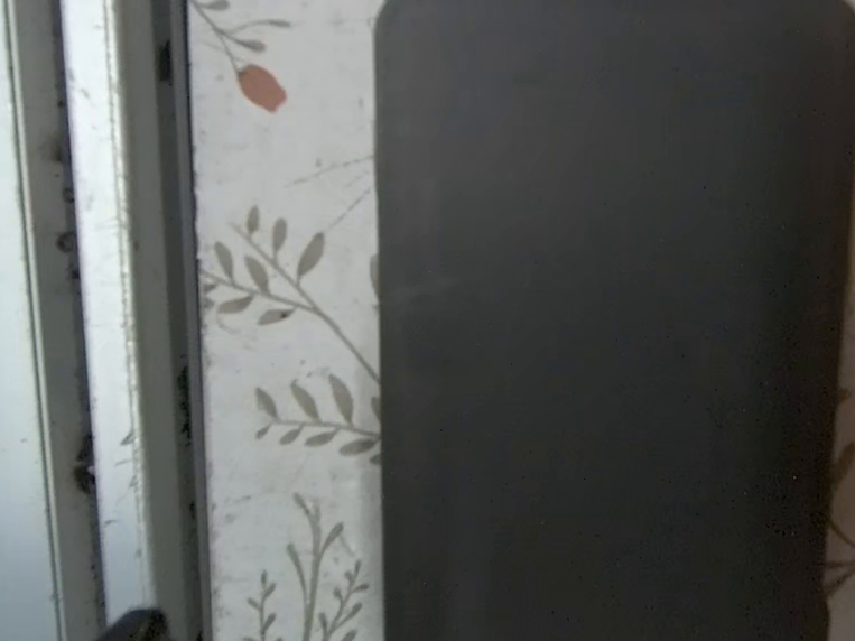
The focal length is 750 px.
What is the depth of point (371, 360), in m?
0.139
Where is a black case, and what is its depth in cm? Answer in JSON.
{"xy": [611, 137], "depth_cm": 10.7}
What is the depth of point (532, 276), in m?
0.111
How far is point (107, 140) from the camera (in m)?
0.133
